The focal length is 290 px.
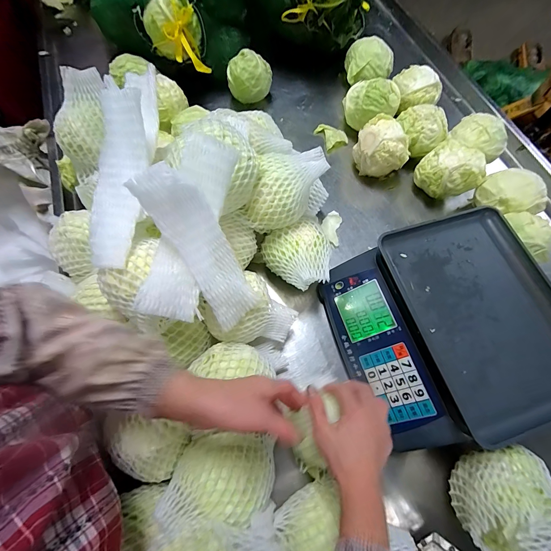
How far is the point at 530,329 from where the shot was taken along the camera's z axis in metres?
0.443

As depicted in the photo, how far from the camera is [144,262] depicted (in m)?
0.381

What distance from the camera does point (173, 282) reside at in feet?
1.202

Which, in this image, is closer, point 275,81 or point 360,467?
point 360,467

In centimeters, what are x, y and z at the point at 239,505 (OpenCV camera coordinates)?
(-4.5, 29.0, 36.1)

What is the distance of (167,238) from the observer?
358 millimetres

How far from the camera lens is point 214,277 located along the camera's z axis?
0.391 m

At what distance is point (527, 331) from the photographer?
0.443m

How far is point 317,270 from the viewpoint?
47.7 cm

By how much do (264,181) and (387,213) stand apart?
345 millimetres

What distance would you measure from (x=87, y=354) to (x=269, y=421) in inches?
7.23

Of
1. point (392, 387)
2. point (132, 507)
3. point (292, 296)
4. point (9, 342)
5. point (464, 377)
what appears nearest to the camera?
point (9, 342)

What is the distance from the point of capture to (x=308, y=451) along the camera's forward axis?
1.279 feet

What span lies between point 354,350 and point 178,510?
13.25 inches

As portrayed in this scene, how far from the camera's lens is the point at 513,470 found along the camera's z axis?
379mm

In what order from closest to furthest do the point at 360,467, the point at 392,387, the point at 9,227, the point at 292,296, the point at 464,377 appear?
the point at 360,467 < the point at 464,377 < the point at 392,387 < the point at 292,296 < the point at 9,227

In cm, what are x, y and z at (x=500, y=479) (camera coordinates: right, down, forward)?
(29.9, 27.1, 38.0)

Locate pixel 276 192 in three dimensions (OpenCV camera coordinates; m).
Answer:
(0.001, -0.131, 0.451)

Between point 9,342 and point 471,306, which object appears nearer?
point 9,342

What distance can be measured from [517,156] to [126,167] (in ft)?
2.923

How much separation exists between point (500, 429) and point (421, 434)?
9.9cm

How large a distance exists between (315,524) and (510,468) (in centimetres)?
26.9

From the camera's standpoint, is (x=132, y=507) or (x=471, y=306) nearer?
(x=132, y=507)
